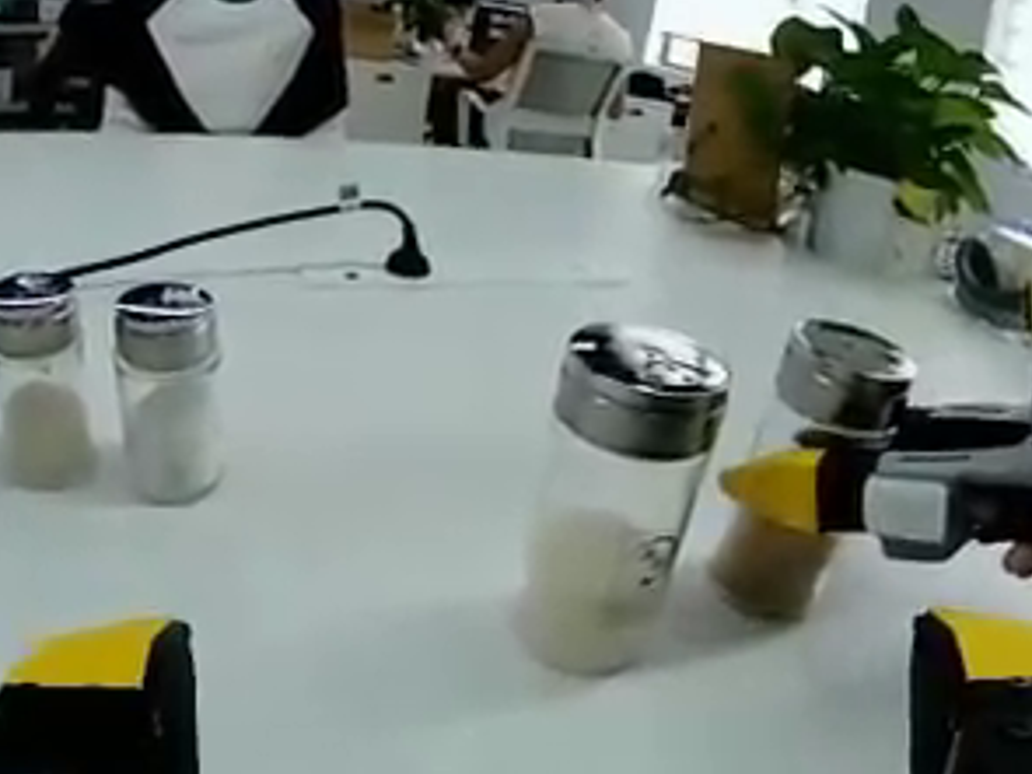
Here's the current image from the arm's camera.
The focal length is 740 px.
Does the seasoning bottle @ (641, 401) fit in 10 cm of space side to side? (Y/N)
Y
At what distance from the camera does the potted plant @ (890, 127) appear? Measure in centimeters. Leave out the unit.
86.3
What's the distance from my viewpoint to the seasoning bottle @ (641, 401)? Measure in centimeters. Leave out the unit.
20.7
